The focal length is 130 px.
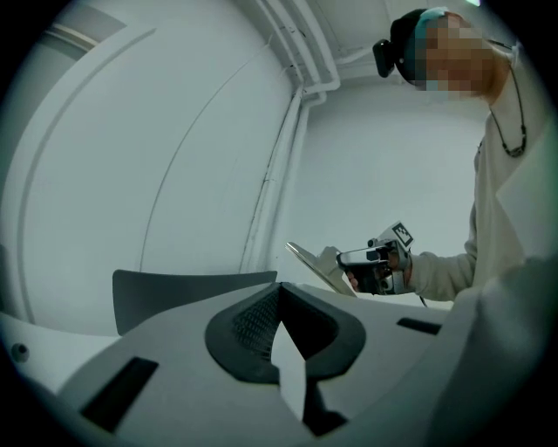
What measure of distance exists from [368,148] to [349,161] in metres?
0.26

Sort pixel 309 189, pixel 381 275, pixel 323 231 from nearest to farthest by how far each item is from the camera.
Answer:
pixel 381 275 → pixel 323 231 → pixel 309 189

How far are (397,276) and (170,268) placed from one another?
2.325 ft

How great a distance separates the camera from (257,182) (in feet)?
2.63

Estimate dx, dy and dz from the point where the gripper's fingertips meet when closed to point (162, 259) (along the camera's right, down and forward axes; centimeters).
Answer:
(-45.7, 9.2, 28.3)

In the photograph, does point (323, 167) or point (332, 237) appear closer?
point (332, 237)

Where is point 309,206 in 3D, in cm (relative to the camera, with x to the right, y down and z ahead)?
(25.8, -13.7, 116.0)

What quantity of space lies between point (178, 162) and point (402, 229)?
2.408 feet

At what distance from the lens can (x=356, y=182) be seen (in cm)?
104.5

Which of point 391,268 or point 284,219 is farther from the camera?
point 284,219

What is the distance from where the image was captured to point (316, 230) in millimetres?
1085

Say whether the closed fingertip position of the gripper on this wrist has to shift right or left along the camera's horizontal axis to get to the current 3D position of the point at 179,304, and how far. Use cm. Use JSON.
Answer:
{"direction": "left", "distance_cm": 36.1}

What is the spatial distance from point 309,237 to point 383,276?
2.833 ft

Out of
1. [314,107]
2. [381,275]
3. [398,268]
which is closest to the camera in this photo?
[398,268]

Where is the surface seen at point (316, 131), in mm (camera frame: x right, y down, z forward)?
(433, -1071, 1352)

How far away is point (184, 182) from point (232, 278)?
0.46 m

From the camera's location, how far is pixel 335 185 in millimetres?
1114

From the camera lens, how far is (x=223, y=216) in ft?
2.05

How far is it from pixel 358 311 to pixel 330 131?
1.72m

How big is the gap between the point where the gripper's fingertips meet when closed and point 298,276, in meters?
1.00

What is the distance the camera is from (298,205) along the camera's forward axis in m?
1.20

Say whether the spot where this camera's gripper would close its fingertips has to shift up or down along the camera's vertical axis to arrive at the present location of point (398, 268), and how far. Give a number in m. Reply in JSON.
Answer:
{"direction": "down", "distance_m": 0.041}

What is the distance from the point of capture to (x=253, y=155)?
740mm

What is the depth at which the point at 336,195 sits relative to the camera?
1091mm

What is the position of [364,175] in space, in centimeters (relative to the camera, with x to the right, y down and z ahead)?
(74.9, -41.9, 102.8)

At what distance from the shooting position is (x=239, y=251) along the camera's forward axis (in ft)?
2.40

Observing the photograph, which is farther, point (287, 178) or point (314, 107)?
point (314, 107)
